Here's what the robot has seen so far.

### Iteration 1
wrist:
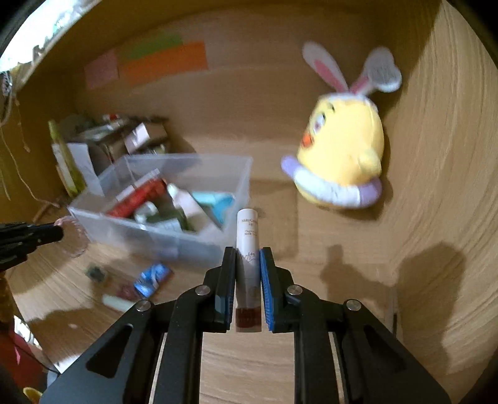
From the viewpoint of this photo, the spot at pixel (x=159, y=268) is 22 centimeters away.

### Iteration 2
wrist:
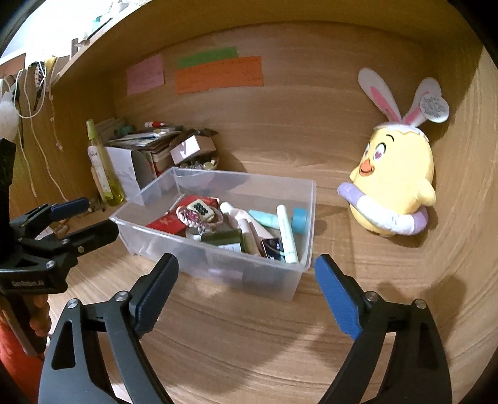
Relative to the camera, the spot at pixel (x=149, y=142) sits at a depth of 33 centimeters.
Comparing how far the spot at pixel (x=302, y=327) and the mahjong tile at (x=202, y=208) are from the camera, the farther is the mahjong tile at (x=202, y=208).
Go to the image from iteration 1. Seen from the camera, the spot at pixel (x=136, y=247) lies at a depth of 22 centimeters.
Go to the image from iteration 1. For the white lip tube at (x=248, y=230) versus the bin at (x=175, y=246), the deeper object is the bin.
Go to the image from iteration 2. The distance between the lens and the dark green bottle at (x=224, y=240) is 23 centimeters.
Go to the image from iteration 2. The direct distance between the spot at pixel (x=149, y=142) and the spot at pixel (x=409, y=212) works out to 45 centimeters.
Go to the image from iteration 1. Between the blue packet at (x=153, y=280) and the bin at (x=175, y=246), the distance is 6 centimeters.
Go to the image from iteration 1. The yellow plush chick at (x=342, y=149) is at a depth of 21 centimeters.
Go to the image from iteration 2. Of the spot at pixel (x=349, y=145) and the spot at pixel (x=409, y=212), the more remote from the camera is the spot at pixel (x=349, y=145).
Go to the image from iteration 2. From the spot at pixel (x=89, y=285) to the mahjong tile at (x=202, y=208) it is 23 centimeters.
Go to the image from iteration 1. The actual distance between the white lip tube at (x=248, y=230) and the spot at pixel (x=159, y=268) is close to 15 centimeters.
